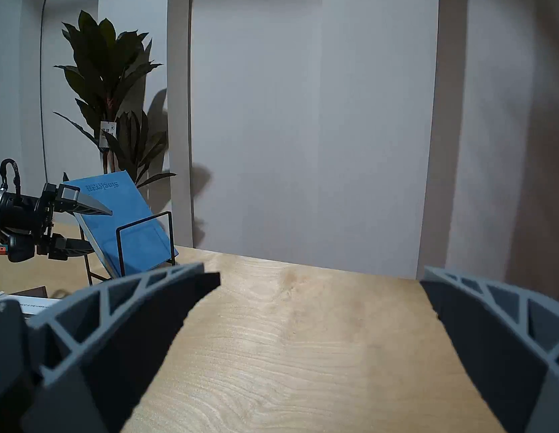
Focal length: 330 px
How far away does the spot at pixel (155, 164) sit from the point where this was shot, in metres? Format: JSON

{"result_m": 1.76}

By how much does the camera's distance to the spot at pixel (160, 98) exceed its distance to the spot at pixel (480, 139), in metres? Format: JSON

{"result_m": 0.27}

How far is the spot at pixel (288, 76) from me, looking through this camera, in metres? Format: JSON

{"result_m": 1.59}

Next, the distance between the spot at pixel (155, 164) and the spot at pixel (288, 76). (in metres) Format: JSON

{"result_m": 0.85}

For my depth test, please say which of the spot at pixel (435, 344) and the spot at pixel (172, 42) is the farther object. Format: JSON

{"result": "spot at pixel (172, 42)"}

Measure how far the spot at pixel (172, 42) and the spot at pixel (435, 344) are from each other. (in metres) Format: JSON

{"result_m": 1.75}

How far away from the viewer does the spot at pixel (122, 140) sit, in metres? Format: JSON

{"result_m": 1.60}

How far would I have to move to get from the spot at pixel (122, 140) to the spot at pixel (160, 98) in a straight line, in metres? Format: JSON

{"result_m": 0.28}

